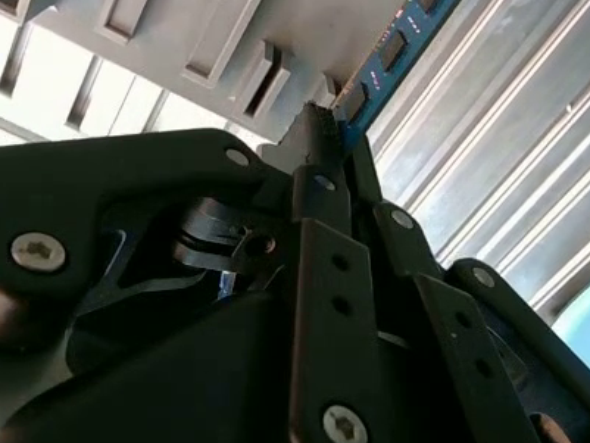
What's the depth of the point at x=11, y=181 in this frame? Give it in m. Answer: ~0.083 meters
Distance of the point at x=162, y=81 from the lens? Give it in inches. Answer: ~12.0 inches
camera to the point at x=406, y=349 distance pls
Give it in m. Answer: ~0.097 meters
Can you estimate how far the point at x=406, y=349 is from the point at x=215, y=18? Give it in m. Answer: ~0.225 meters
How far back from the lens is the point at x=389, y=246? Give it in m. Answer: ~0.118 meters
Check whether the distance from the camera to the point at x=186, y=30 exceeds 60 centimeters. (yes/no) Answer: no
